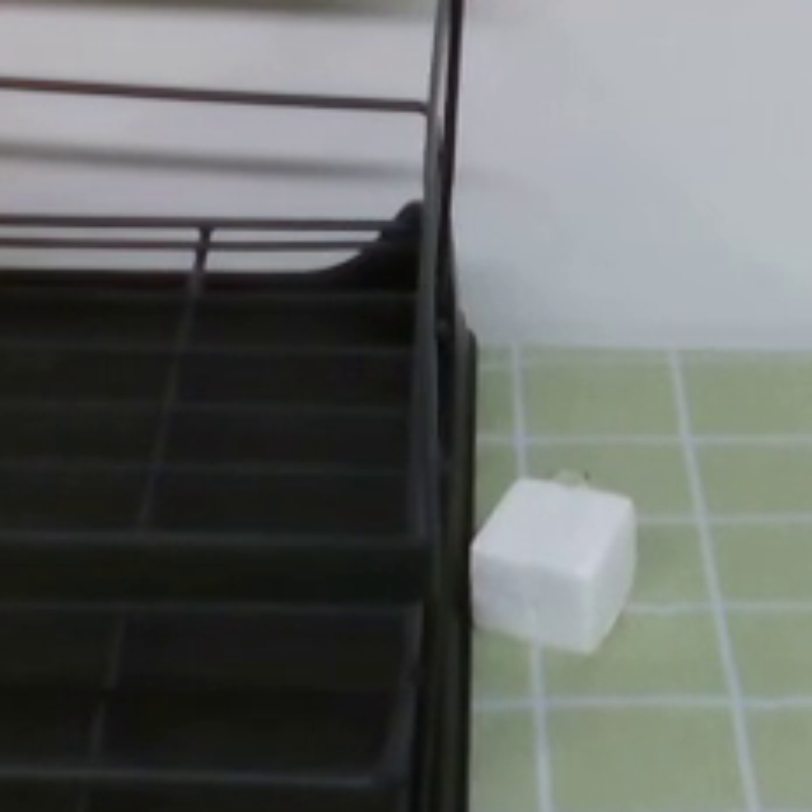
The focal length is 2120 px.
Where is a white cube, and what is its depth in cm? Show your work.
Location: (558, 547)
Endpoints: (478, 541), (630, 583)
Span in the image = sqrt((630 - 478)**2 + (583 - 541)**2) = 158 px
Real span ~ 4.3 cm
Depth = focal length * real span / span in the image = 2120 * 4.3 / 158 = 57.7 cm
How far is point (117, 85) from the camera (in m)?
0.645
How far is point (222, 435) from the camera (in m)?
0.598
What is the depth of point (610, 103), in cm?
65.3
